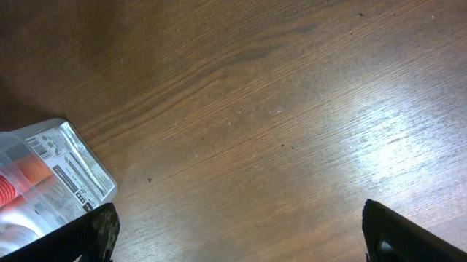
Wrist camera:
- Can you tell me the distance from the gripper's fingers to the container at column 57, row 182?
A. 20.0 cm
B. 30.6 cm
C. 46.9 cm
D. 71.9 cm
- A
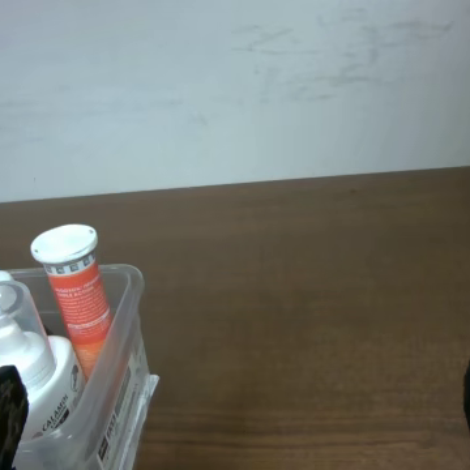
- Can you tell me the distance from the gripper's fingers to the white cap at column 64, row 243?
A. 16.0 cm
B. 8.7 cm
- A
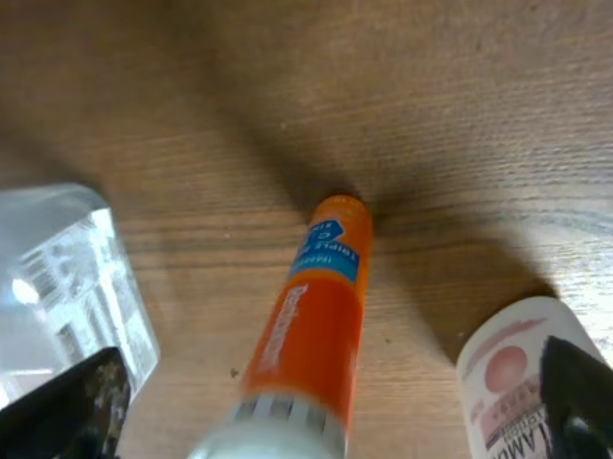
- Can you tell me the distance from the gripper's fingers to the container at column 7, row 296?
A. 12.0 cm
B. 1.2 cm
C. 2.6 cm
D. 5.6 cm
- A
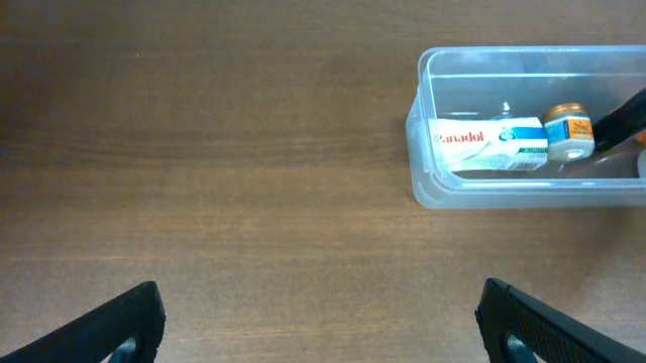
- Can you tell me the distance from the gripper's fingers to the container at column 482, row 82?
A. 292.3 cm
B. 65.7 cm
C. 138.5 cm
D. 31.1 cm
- D
